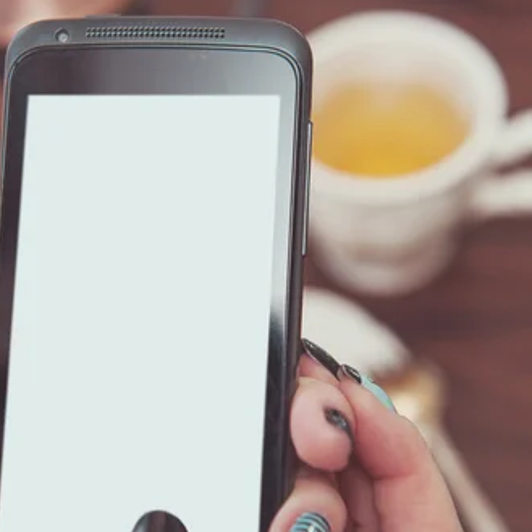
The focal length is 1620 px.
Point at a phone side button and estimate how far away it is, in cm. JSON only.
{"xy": [306, 188], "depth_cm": 34.1}
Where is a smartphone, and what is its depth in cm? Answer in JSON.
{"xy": [144, 312], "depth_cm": 34.4}
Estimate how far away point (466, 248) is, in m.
0.444
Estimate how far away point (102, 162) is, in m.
0.348
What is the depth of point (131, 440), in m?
0.342
